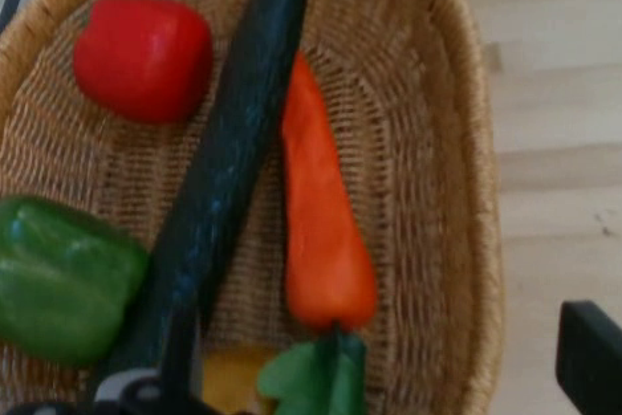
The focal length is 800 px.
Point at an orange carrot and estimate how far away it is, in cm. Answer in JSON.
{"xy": [322, 223], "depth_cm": 38.3}
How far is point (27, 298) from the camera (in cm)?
36.1
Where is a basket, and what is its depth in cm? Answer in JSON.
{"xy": [475, 150], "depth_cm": 34.2}
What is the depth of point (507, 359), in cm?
37.5
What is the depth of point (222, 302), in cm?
41.8
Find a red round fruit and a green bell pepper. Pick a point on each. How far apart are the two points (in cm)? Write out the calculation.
Red round fruit: pixel (143, 56), depth: about 41.7 cm
Green bell pepper: pixel (48, 277), depth: about 36.3 cm
Difference across the image: about 11.6 cm
Depth difference = 41.7 - 36.3 = 5.4 cm
Total distance = sqrt(difference across the image^2 + depth difference^2) = sqrt(11.6^2 + 5.4^2) = 12.8 cm
